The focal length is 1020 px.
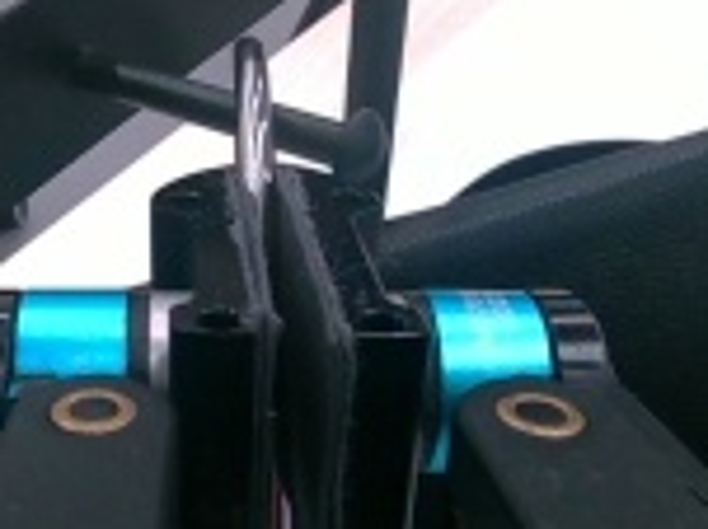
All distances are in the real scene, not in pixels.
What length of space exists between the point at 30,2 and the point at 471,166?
0.991 feet

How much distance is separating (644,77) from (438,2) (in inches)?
4.09

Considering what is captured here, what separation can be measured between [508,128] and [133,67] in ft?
1.030

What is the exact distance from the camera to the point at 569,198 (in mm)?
262

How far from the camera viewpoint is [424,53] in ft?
1.523

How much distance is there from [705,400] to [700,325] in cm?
2.1

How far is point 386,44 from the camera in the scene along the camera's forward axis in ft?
0.732

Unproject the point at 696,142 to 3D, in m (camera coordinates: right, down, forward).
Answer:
(0.084, -0.031, 0.277)

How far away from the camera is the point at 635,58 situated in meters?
0.463

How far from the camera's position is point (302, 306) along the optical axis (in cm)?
9.0

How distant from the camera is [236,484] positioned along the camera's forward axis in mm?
85

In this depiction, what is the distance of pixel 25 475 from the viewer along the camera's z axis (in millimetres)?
65

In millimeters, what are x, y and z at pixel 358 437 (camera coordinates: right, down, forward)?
(0, 14, 84)

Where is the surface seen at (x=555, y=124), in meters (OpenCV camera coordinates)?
(0.078, -0.057, 0.429)

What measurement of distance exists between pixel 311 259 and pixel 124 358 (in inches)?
0.74

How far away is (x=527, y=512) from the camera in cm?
6.7

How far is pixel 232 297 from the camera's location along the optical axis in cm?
8.8
